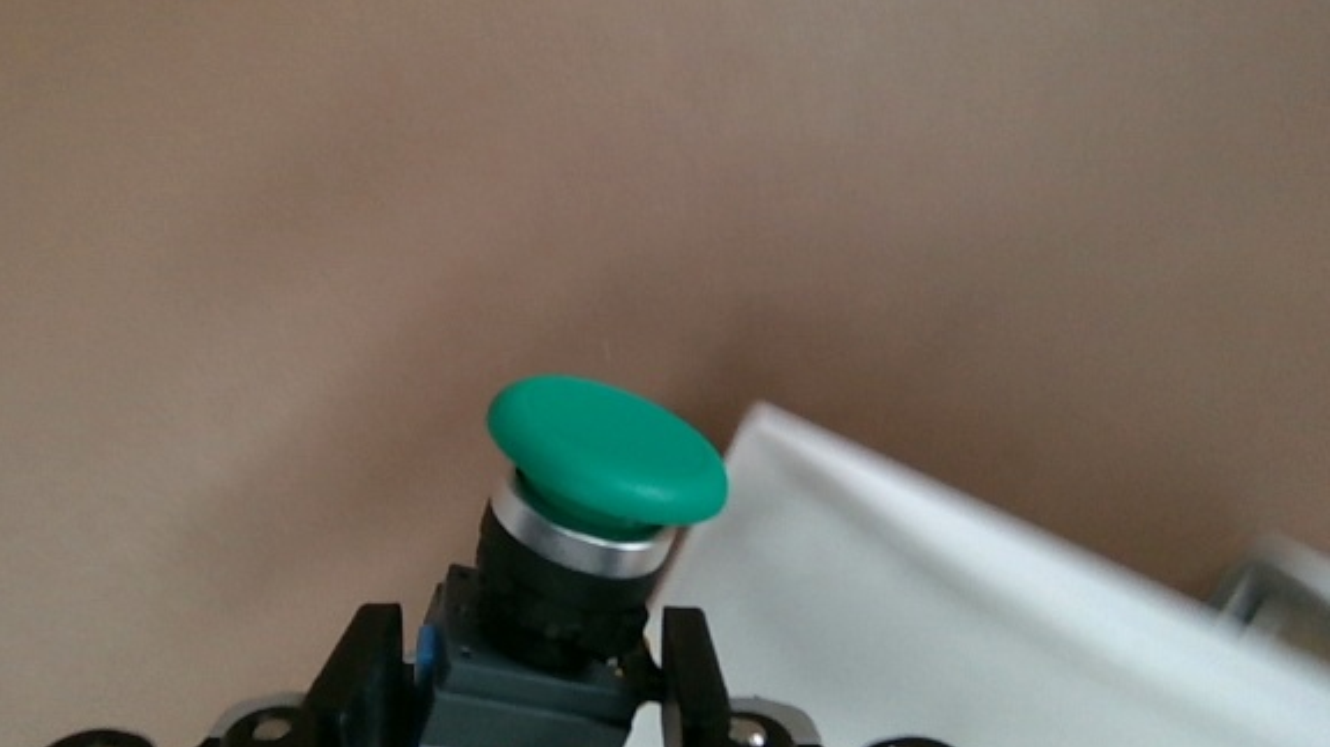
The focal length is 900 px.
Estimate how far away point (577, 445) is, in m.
0.13
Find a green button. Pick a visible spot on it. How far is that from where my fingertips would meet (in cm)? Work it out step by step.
Where the fingertips would meet: at (536, 660), depth: about 16.4 cm
Green button: at (614, 468), depth: about 12.9 cm
Ahead = object depth - fingertip depth = 12.9 - 16.4 = -3.5 cm
Right of the fingertips: about 1.3 cm
Down from the fingertips: about -4.1 cm
Straight-line distance = sqrt(ahead^2 + right^2 + down^2) = sqrt((-3.5)^2 + 1.3^2 + (-4.1)^2) = 5.5 cm
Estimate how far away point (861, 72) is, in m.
0.29
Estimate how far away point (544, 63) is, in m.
0.31
